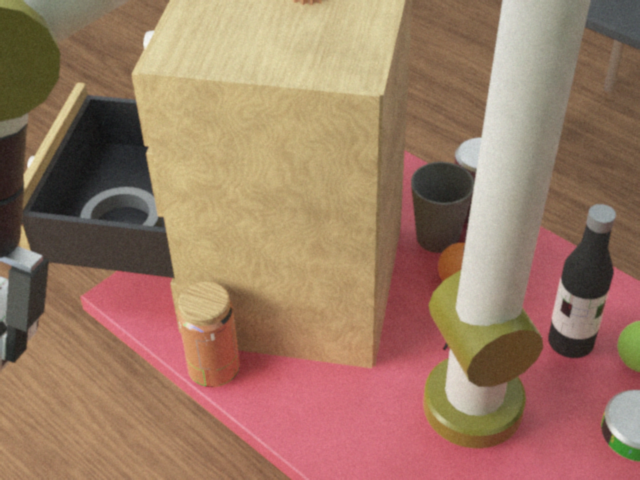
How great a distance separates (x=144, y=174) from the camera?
140.7cm

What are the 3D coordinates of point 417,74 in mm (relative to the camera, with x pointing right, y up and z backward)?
(264, 448, -2768)

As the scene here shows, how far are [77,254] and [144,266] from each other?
8.7cm

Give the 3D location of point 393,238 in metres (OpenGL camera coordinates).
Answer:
(0.099, 0.002, -1.370)

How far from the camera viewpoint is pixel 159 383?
2058 mm

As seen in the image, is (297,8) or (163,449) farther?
(163,449)

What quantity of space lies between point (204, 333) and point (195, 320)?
2.2 centimetres

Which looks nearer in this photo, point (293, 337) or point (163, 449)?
point (293, 337)

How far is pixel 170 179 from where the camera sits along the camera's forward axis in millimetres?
1135

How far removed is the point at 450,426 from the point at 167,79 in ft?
1.712

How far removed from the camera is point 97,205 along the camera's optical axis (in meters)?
1.334

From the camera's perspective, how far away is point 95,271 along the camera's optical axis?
2.279 meters

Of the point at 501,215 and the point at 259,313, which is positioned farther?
the point at 259,313

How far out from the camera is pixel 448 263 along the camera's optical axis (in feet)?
4.487

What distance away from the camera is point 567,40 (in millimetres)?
847

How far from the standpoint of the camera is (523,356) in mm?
1127

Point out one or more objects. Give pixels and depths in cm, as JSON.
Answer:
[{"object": "bottle", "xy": [584, 288], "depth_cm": 122.1}, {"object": "jar", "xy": [208, 334], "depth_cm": 121.4}]

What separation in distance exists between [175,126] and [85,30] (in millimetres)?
2002
